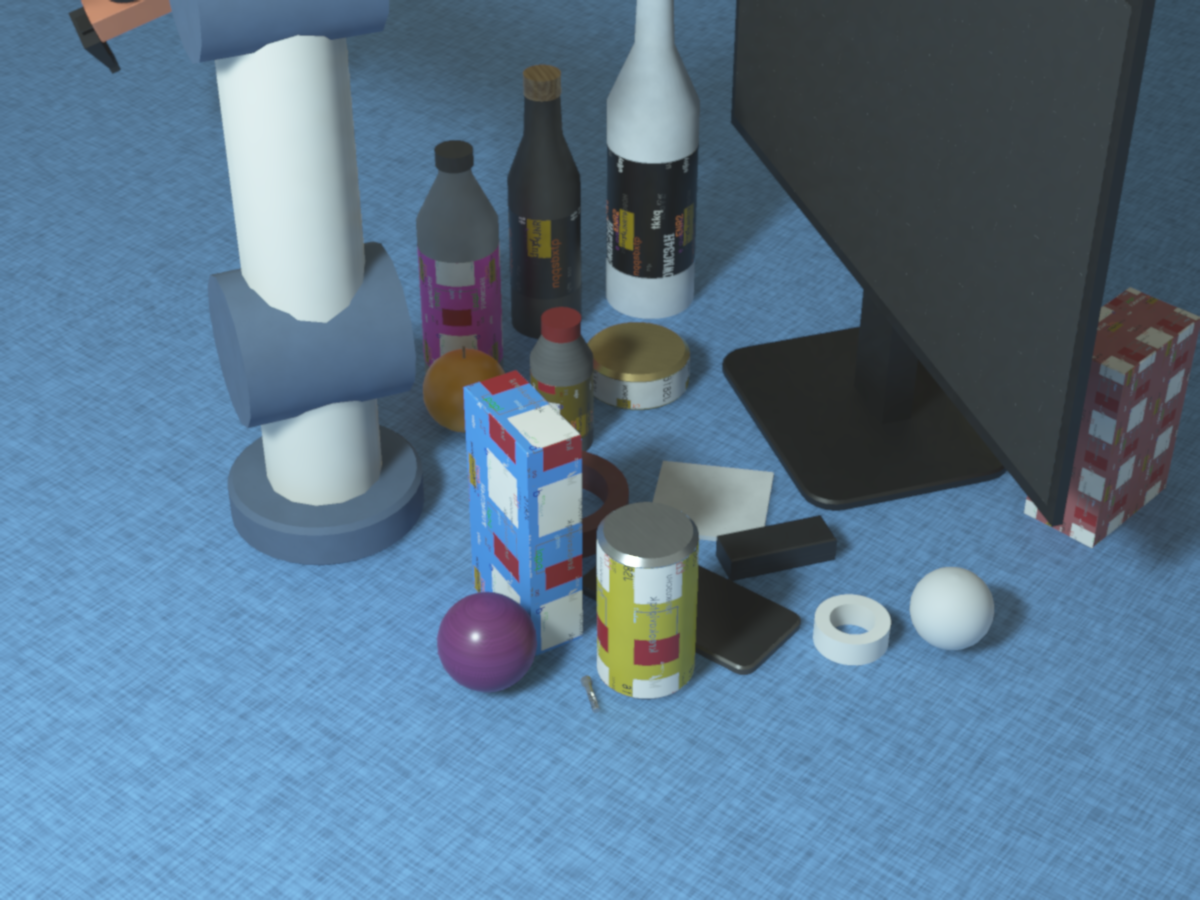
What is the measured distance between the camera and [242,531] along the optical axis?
146.2 centimetres

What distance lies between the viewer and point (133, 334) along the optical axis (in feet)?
5.56

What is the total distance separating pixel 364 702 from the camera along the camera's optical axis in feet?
4.38

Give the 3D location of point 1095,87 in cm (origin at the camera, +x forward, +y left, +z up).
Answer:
(114.8, -28.4, 20.8)

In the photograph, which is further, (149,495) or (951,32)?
(149,495)

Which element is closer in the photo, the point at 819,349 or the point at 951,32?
the point at 951,32

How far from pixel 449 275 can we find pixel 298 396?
230mm

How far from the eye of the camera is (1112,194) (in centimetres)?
115.6

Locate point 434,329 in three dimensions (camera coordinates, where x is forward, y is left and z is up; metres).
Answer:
(1.598, 0.132, 0.096)

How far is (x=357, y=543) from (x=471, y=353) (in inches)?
7.92

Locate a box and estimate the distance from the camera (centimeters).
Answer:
[1128,414], 140.7 centimeters

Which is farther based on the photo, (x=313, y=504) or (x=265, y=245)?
(x=313, y=504)

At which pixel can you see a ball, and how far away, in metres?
(486,642), 1.300 metres

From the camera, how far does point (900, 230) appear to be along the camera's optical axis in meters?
1.45

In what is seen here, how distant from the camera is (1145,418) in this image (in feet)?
4.70

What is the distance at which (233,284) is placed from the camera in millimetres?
1362

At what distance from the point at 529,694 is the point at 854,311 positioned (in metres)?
0.55

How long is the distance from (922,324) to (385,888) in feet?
1.83

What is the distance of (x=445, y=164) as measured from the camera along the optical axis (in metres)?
1.52
